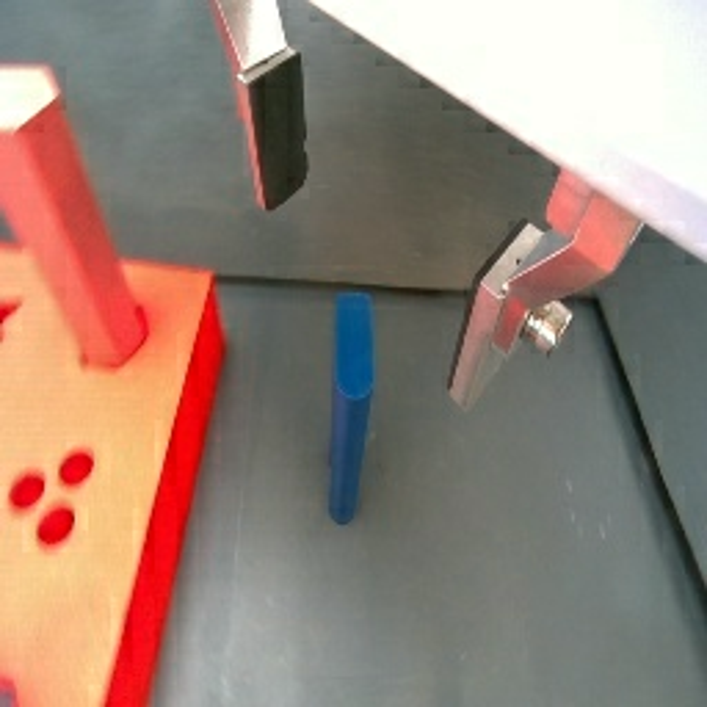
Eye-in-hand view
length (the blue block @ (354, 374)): 10.4 centimeters
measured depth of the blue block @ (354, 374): 16.4 centimeters
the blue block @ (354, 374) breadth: 1.5 centimeters
